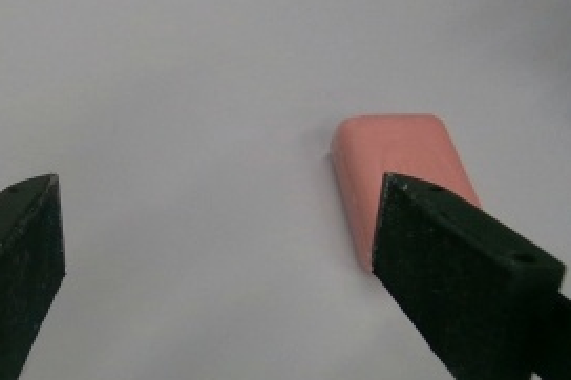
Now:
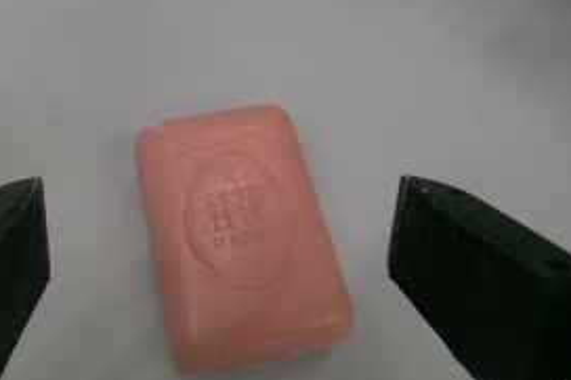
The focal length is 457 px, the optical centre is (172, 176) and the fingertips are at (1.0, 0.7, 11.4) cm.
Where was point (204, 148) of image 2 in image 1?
[389, 134]
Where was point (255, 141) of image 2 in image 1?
[422, 135]
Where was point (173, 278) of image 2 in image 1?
[365, 221]
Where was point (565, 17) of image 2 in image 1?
out of view
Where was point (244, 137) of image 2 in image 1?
[415, 131]
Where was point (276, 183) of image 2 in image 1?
[438, 161]
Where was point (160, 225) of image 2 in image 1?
[358, 183]
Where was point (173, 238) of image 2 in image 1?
[368, 192]
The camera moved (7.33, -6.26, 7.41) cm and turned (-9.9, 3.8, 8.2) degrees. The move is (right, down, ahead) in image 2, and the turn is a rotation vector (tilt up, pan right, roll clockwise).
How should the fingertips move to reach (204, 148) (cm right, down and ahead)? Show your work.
Same point in image 1: (389, 134)
Lens distortion: small
Corrected for the turn = (389, 134) rotated by (9.9, -3.8, -8.2) degrees = (346, 26)
Disparity in x = 346 − 204 = 142 px
Pixels from centre = 346 − 172 = 174 px
Depth = (focal length × move right − pixels from centre × move ahead) / disparity = (457 × 7.33 − 174 × 7.41) / 142 = (3349.81 − 1289.34) / 142 = 2060.47 / 142 = 14.5 cm
Right of the camera = (x − centre x) × depth / focal length = (204 − 172) × 14.5 / 457 = 1.0 cm
Down from the camera = (y − centre y) × depth / focal length = (148 − 176) × 14.5 / 457 = -0.9 cm
From the fingertips = (right, down, depth) − fingertips = (1.0, -0.9, 14.5) − (1.0, 0.7, 11.4) = (0.0, -1.6, 3.1) cm
Between the fingers? no
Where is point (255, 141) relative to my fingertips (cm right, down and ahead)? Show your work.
Same point in image 1: (422, 135)
Lens distortion: small
Corrected for the turn = (422, 135) rotated by (9.9, -3.8, -8.2) degrees = (378, 23)
Disparity in x = 378 − 255 = 123 px
Pixels from centre = 378 − 172 = 206 px
Depth = (focal length × move right − pixels from centre × move ahead) / disparity = (457 × 7.33 − 206 × 7.41) / 123 = (3349.81 − 1526.46) / 123 = 1823.35 / 123 = 14.8 cm
Right of the camera = (x − centre x) × depth / focal length = (255 − 172) × 14.8 / 457 = 2.7 cm
Down from the camera = (y − centre y) × depth / focal length = (141 − 176) × 14.8 / 457 = -1.1 cm
From the fingertips = (right, down, depth) − fingertips = (2.7, -1.1, 14.8) − (1.0, 0.7, 11.4) = (1.7, -1.8, 3.4) cm
Between the fingers? no
